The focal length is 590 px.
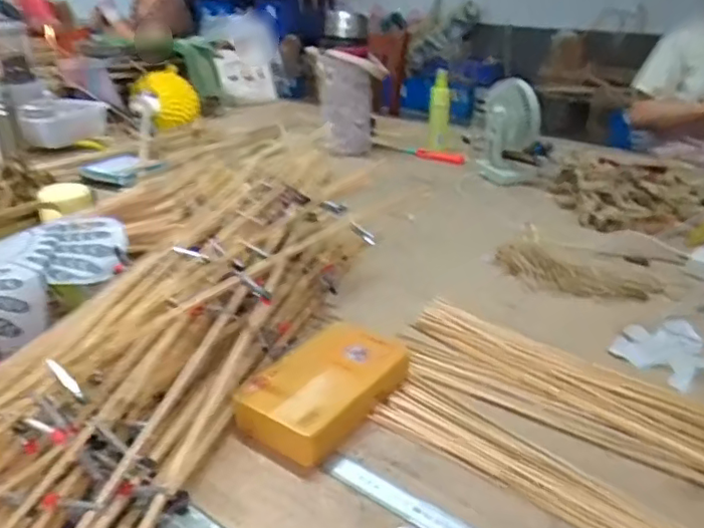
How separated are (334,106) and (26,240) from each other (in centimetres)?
94.2

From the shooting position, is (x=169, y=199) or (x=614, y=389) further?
(x=169, y=199)

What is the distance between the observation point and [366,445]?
584mm

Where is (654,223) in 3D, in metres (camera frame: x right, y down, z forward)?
(0.537, -0.072, 1.051)

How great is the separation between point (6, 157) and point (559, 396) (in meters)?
1.077

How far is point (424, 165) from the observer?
1460mm

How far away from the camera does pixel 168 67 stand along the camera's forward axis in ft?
5.696

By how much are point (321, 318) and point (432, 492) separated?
0.310 meters

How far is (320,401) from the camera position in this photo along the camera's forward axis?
57.6 cm

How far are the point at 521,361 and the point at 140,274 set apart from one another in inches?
17.43

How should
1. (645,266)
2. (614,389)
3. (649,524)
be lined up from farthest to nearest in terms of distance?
(645,266) > (614,389) > (649,524)

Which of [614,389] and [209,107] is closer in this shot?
[614,389]

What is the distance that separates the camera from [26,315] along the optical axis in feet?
2.152

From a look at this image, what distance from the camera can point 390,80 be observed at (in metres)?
2.256

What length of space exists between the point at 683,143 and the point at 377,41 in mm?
1110

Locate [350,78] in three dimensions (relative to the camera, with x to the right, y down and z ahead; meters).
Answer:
(-0.002, -0.458, 1.464)

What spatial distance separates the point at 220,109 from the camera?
2.022 meters

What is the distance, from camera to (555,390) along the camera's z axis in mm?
655

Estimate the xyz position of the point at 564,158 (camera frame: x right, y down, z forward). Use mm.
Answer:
(530, -264, 1473)

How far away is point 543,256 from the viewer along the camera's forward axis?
3.026 feet

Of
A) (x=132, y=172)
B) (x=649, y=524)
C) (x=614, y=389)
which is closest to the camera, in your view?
(x=649, y=524)

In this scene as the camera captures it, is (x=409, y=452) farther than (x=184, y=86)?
No

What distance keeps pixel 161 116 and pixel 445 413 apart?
1.394 meters
